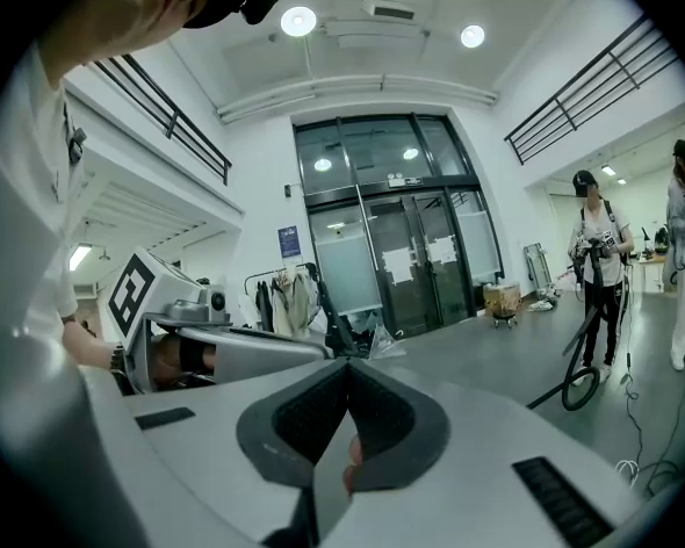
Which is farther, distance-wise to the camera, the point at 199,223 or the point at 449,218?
the point at 449,218

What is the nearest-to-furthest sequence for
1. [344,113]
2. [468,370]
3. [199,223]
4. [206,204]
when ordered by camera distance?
[468,370] < [206,204] < [199,223] < [344,113]

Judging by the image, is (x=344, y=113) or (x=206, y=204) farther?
(x=344, y=113)

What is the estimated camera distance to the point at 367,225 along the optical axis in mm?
2924

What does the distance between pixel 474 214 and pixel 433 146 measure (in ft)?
5.667

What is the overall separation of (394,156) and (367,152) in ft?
1.800

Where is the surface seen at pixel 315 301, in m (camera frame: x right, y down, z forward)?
(-0.369, 0.369, 2.338)

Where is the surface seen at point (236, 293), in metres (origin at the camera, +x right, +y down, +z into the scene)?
(-1.683, 0.307, 2.543)

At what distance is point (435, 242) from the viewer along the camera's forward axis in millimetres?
2914

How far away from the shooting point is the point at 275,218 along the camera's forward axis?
2617 millimetres

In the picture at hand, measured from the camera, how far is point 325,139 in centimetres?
303.8

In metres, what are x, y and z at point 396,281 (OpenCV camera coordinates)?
(0.922, 0.131, 2.914)

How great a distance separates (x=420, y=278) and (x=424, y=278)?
6.7 centimetres

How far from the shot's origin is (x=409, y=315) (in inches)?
114.49

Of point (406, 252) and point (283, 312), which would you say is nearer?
point (283, 312)

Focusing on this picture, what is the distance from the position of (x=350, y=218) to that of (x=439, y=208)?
172.8 centimetres

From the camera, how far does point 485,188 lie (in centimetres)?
280.5

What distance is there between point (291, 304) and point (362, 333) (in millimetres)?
1408

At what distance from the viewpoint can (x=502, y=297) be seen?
2.368m

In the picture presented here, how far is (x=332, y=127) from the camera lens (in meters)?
3.053

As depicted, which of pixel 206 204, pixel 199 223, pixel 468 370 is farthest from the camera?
pixel 199 223

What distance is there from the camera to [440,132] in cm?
308.8

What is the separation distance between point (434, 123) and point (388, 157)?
1.794m
